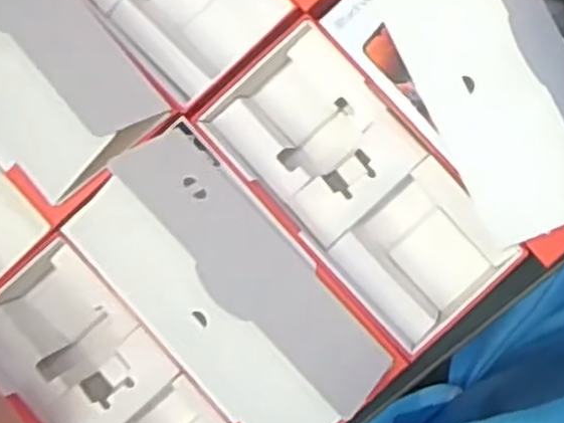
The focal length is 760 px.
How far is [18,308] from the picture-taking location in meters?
0.484

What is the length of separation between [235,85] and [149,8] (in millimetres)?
85

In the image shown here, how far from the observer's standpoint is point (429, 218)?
44.6cm

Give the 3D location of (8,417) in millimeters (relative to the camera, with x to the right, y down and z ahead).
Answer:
(-133, 102, 444)

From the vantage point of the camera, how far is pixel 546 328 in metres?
0.474

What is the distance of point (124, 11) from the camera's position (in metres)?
0.447

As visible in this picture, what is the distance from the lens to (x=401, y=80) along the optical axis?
0.394 m

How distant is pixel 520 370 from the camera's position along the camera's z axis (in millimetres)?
440

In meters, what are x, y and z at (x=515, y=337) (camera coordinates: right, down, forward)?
(0.151, 0.080, 0.479)

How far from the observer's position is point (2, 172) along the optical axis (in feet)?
1.480

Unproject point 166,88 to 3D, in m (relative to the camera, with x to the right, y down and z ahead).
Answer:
(-0.059, -0.068, 0.429)

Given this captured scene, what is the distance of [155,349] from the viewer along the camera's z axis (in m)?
0.454

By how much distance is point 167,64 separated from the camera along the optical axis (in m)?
0.458
